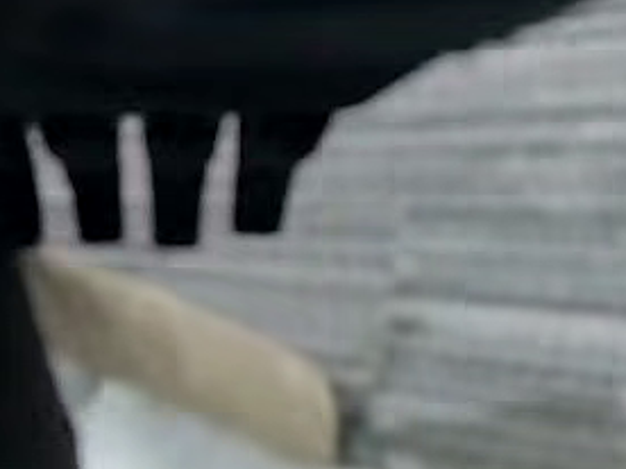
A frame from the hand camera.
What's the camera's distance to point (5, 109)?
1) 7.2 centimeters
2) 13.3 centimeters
1
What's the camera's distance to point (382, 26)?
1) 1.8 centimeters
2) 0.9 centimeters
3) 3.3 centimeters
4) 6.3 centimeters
4
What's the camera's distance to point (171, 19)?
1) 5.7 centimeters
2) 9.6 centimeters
1
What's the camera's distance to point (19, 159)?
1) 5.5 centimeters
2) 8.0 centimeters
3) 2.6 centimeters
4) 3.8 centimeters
2
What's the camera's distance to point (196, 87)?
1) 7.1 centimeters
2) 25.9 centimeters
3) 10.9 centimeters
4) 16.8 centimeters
1
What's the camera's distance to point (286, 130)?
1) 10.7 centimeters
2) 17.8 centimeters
1
